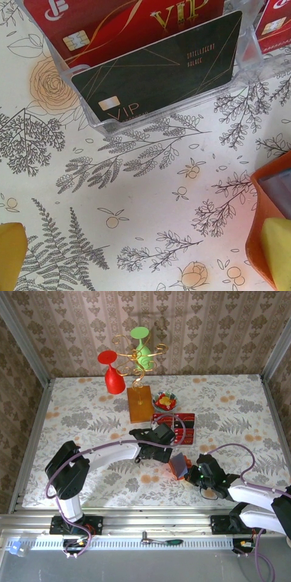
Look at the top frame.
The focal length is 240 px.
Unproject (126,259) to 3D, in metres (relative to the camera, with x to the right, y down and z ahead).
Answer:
(-0.013, 0.078, 0.161)

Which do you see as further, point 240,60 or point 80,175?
point 80,175

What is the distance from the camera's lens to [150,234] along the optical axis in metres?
0.160

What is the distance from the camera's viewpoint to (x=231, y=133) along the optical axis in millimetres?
157

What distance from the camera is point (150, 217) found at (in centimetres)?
16.0

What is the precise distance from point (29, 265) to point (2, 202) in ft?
0.159

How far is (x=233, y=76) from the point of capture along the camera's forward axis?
0.493ft

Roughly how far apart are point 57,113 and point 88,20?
77 millimetres

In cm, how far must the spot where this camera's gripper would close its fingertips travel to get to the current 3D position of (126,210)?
6.9

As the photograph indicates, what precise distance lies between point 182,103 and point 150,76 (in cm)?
3.8

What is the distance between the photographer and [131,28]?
11.3 centimetres

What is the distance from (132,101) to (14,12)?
4.44 inches

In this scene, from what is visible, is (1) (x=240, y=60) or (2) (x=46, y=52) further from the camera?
(2) (x=46, y=52)

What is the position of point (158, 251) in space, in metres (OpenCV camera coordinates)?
(0.008, 0.072, 0.160)

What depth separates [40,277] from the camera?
0.164 m

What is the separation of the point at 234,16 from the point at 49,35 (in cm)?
8.4

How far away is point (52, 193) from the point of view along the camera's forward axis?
16.3 centimetres

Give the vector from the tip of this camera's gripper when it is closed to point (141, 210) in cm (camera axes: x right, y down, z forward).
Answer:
(-0.1, 0.9, 6.6)

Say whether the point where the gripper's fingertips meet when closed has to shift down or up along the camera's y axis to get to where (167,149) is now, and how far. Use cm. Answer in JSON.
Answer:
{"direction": "up", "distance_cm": 3.2}

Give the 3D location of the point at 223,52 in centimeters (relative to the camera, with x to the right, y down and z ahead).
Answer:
(4.0, -4.8, 12.4)

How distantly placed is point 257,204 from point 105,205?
0.096 metres

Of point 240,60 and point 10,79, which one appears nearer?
point 240,60

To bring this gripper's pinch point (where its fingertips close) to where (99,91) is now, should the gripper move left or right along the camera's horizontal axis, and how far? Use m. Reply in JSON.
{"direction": "left", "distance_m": 0.023}

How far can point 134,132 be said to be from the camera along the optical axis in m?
0.160

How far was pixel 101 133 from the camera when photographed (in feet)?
0.512
